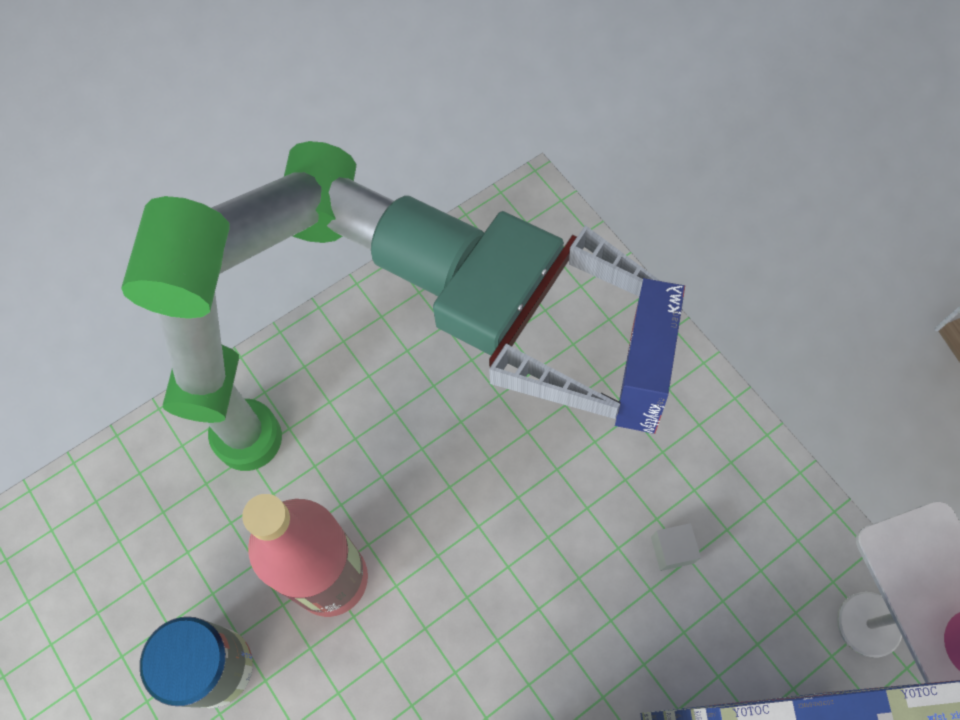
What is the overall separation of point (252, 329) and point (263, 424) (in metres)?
1.02

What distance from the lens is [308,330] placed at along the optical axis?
40.37 inches

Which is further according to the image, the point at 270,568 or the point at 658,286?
the point at 270,568

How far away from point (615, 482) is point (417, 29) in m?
1.58

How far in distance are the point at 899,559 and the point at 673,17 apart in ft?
5.80

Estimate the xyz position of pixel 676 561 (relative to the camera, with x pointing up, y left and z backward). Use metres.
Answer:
(-0.196, -0.191, -0.896)

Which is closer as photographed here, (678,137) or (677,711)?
(677,711)

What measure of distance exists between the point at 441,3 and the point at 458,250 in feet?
5.82

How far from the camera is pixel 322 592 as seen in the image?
0.78m

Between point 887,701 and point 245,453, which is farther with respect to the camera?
point 245,453

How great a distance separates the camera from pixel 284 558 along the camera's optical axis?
0.70m

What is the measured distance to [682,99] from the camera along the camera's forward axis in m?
2.14

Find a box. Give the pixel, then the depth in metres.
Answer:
[650,356], 0.606 metres

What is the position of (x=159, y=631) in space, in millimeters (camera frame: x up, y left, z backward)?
(-236, 279, -801)

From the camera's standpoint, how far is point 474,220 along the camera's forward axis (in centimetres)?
107.6

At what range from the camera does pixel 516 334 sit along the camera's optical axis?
652mm

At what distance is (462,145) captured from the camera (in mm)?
2093

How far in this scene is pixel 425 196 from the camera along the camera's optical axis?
80.46 inches
